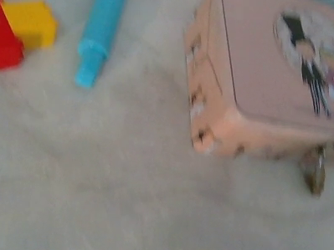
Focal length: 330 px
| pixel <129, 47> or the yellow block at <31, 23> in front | the yellow block at <31, 23> |
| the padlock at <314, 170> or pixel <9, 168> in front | pixel <9, 168> |
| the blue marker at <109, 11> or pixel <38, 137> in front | pixel <38, 137> |
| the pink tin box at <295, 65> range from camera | 33.0 cm |
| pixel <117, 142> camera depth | 31.4 cm |
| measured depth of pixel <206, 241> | 30.6 cm |
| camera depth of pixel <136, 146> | 32.0 cm |
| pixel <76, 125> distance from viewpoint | 30.5 cm |
